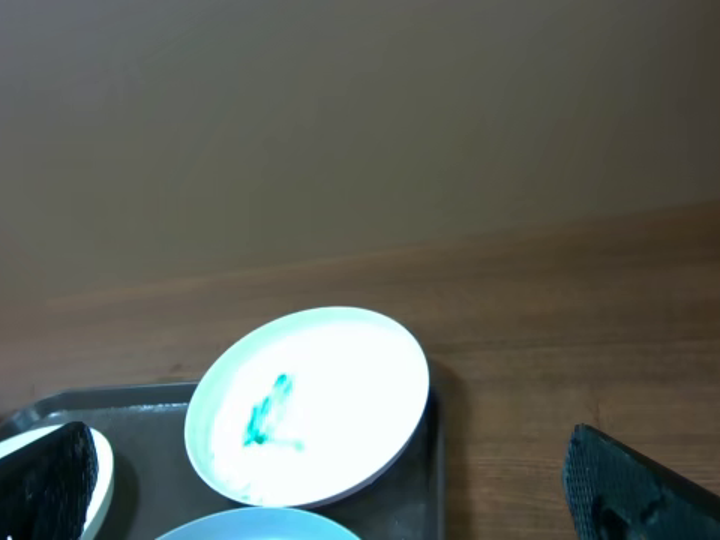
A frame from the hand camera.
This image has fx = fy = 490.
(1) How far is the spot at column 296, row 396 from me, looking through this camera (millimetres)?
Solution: 382mm
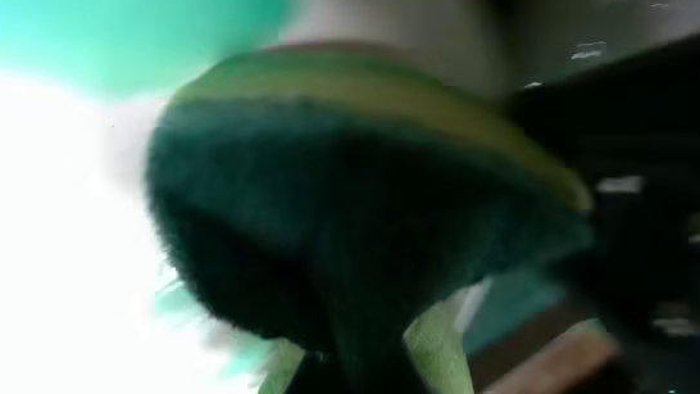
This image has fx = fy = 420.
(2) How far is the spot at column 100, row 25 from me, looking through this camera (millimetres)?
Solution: 64mm
